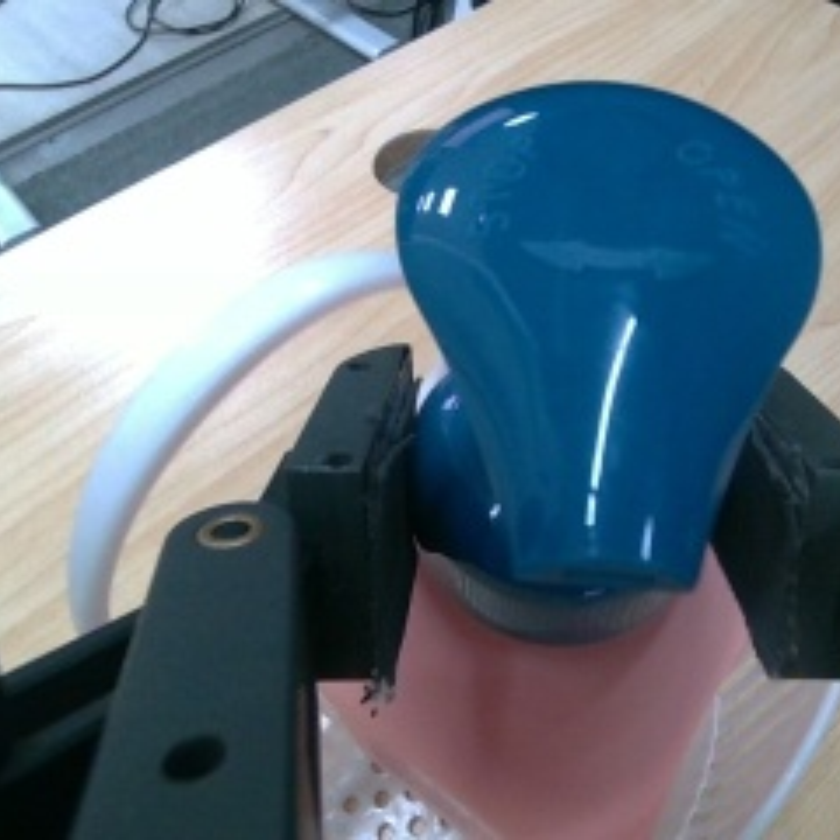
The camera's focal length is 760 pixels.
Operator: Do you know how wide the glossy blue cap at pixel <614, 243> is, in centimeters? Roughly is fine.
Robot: 4 centimeters wide.
